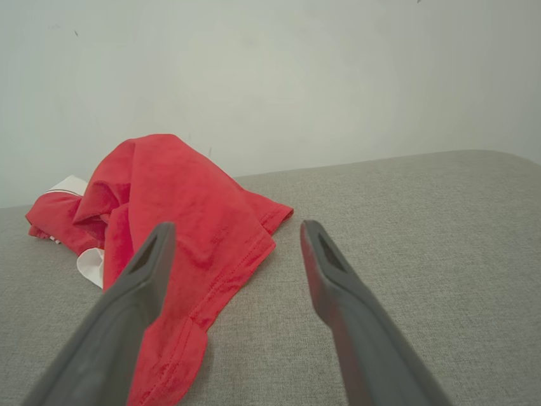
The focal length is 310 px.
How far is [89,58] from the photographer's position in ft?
1.803

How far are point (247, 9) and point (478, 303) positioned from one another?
0.525 m

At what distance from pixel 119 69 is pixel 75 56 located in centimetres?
8.2

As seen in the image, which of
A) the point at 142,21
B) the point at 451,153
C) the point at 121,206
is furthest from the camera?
the point at 142,21

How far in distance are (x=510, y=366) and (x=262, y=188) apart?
0.300 metres

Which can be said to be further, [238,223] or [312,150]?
[312,150]

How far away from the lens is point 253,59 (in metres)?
0.552

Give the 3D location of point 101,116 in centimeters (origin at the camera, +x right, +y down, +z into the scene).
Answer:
(-32.9, -17.0, 59.2)

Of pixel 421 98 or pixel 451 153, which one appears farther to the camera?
pixel 421 98

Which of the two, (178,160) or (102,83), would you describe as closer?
(178,160)

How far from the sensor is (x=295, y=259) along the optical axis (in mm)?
269

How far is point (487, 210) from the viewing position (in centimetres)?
30.9

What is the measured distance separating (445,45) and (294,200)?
407 mm

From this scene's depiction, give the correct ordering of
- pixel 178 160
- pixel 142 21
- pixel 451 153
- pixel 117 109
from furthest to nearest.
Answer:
pixel 117 109 > pixel 142 21 > pixel 451 153 > pixel 178 160

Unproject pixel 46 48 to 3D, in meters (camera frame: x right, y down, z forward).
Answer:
(-0.406, -0.281, 0.542)

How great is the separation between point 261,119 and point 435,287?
17.65 inches

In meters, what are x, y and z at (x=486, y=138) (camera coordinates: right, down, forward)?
(0.403, -0.120, 0.604)

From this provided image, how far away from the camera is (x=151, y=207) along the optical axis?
23.5 centimetres

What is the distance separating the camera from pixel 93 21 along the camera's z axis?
52.6 centimetres

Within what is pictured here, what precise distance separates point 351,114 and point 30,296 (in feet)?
1.813

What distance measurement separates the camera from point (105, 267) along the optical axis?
206 mm

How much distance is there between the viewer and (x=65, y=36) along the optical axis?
53.4 centimetres

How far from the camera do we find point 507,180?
366 mm
